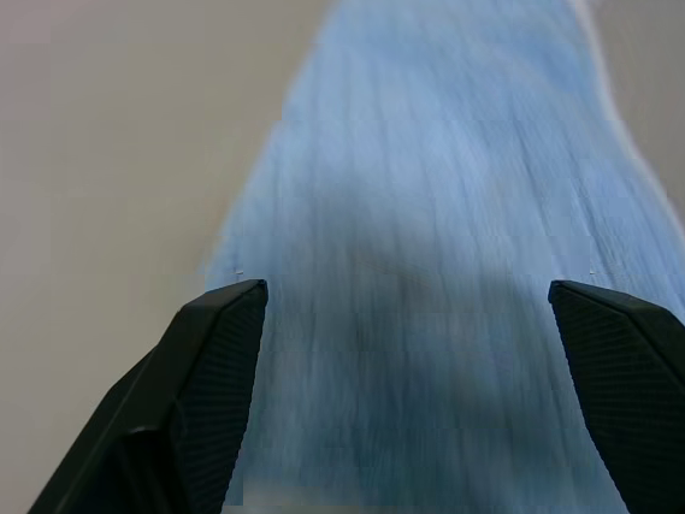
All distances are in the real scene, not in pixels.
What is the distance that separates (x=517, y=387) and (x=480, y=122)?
0.10 metres

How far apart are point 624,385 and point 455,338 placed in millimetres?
44

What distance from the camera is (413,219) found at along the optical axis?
137 millimetres

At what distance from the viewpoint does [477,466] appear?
9.6cm

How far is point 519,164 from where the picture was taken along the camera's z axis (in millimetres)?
148

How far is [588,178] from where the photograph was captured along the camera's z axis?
0.468 feet

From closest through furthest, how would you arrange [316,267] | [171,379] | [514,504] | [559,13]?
[171,379] → [514,504] → [316,267] → [559,13]

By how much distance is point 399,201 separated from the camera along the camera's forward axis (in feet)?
0.47

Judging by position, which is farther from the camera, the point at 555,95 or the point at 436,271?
the point at 555,95

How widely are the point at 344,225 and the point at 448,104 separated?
0.07m

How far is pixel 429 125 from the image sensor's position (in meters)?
0.16

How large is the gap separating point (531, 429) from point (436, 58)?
0.497ft

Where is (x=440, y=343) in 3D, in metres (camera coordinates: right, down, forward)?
(0.023, 0.021, 0.112)

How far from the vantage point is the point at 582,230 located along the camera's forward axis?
13.1cm

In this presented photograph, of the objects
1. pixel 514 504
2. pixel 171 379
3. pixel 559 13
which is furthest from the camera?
pixel 559 13

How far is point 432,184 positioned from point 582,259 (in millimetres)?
48

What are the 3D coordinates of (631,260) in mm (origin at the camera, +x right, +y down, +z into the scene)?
(78, 1, 124)

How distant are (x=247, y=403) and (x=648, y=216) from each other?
122 millimetres

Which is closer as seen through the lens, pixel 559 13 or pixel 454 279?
pixel 454 279

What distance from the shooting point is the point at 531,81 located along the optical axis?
18.0 cm

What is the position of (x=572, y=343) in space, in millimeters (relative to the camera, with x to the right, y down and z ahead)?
(47, 18, 94)

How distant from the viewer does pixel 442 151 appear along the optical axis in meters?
0.15
